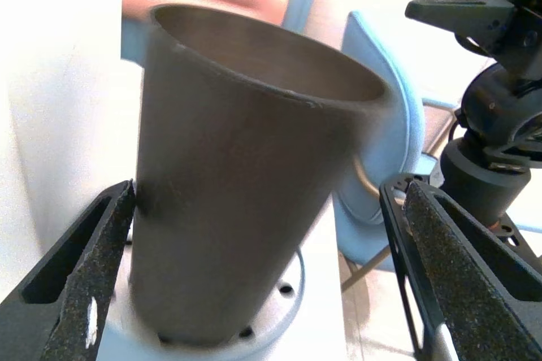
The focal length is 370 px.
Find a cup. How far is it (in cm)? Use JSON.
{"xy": [235, 187], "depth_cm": 10.8}
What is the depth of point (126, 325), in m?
0.164
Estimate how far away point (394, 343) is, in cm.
113.1
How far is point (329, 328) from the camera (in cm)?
24.2
